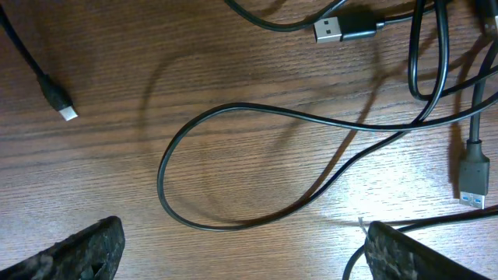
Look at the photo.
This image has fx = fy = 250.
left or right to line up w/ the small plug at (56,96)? From what I can see, left.
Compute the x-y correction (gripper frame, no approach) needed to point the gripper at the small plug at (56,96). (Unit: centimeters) Move 11.5 centimeters left and 3.2 centimeters up.
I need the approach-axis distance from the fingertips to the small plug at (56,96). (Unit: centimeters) The small plug at (56,96): 7.5 centimeters.
